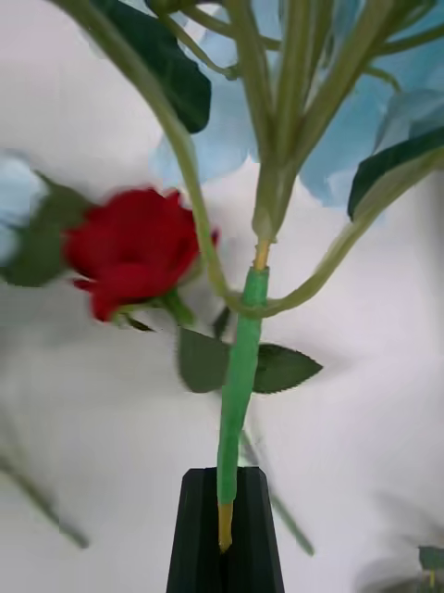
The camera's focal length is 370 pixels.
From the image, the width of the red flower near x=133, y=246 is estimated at 7.4 cm.
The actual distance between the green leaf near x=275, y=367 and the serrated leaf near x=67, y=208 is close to 16.9 cm.
